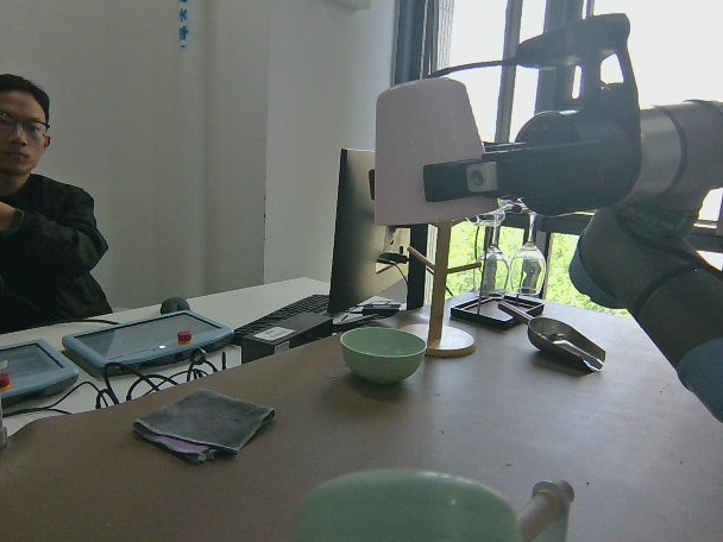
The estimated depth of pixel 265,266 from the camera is two hundred sixty centimetres.
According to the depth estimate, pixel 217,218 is two hundred sixty-eight centimetres from the camera.
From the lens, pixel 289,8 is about two hundred forty-five centimetres away.
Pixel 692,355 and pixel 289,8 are two hundred forty-seven centimetres apart.
